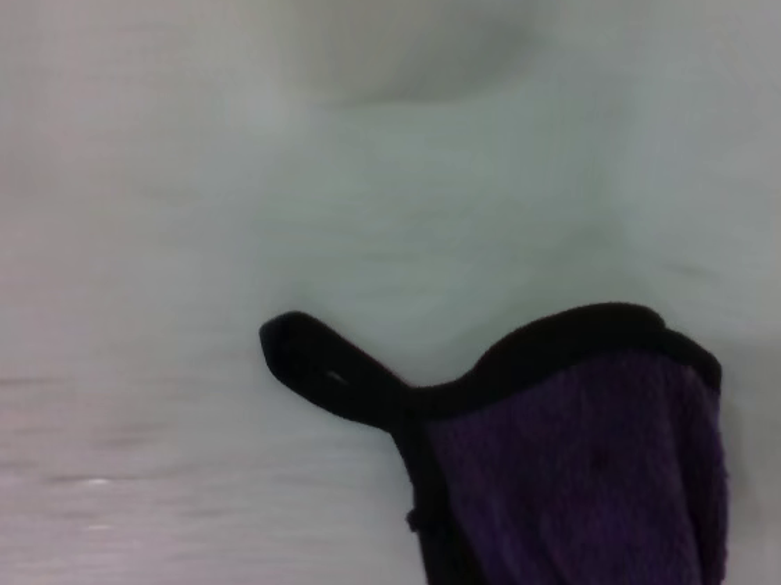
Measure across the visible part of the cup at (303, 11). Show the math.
Real size ≈ 6.8 cm
Endpoints: (216, 11), (445, 11)
Size in pixels = 445 − 216 = 229 px
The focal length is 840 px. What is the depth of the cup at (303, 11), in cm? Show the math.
Depth = focal length × real size / size in pixels = 840 × 6.8 / 229 = 24.9 cm
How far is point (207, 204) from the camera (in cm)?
23.4
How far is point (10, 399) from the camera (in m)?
0.214
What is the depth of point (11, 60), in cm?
23.5
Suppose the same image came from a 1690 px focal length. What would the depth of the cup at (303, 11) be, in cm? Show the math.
Depth = focal length × real size / size in pixels = 1690 × 6.8 / 229 = 50.2 cm
